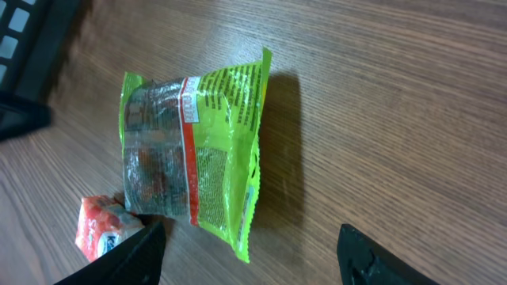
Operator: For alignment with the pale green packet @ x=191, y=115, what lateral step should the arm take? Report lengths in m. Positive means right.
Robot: -0.047
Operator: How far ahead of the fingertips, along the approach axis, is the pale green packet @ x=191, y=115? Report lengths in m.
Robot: 0.118
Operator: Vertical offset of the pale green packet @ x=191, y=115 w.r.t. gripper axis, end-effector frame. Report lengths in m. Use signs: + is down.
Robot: -0.006
